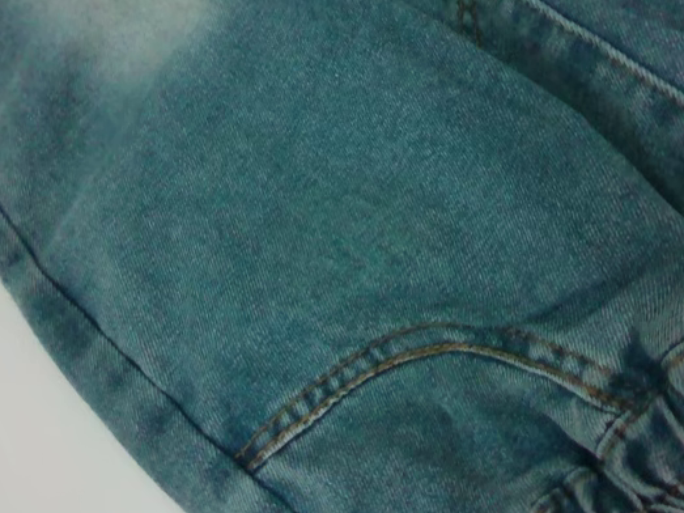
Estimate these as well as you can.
**Question:** Work out how far point x=42, y=241 is from the camera's viewpoint. Answer in a sentence.
**Answer:** In camera coordinates, point x=42, y=241 has a depth of 293 mm.

**Question:** Estimate the camera's range to point x=411, y=440. Answer in a sentence.
**Answer:** Point x=411, y=440 appears at a camera distance of 230 mm.

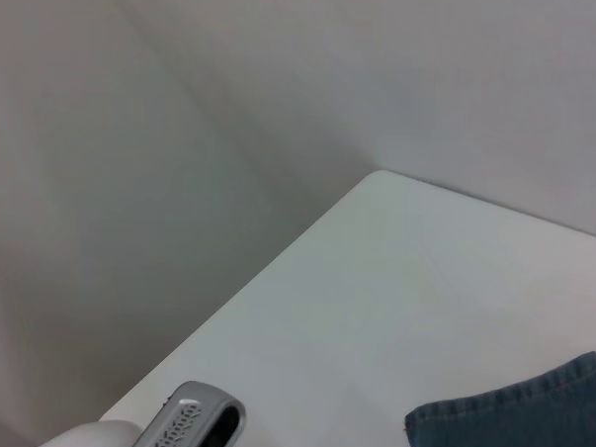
**Question:** Work out how far point x=31, y=275 is from the camera's viewpoint. Answer in a sentence.
**Answer:** In camera coordinates, point x=31, y=275 has a depth of 1418 mm.

**Question:** Estimate the camera's range to point x=274, y=81. Answer in a sentence.
**Answer:** Point x=274, y=81 appears at a camera distance of 994 mm.

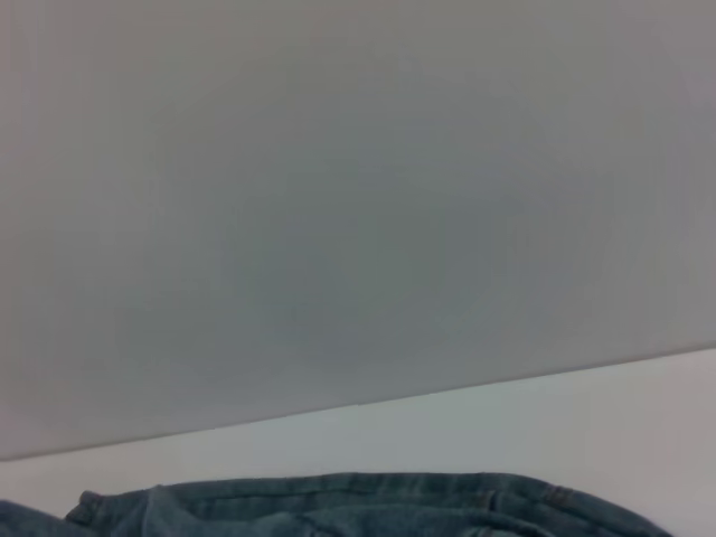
**Question:** Work out how far point x=322, y=352 is from the camera's viewpoint. Answer in a sentence.
**Answer:** In camera coordinates, point x=322, y=352 has a depth of 454 mm.

**Question:** Estimate the camera's range to point x=65, y=118. Answer in a sentence.
**Answer:** Point x=65, y=118 appears at a camera distance of 407 mm.

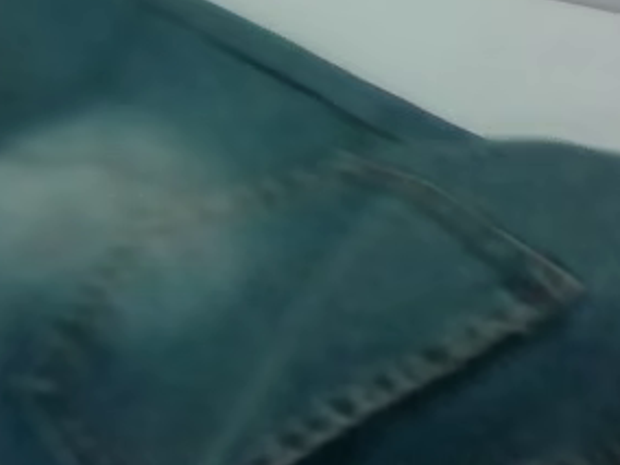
**Question:** Work out how far point x=243, y=134 is from the camera's viewpoint. Answer in a sentence.
**Answer:** In camera coordinates, point x=243, y=134 has a depth of 448 mm.

**Question:** Estimate the camera's range to point x=73, y=219. Answer in a sentence.
**Answer:** Point x=73, y=219 appears at a camera distance of 442 mm.

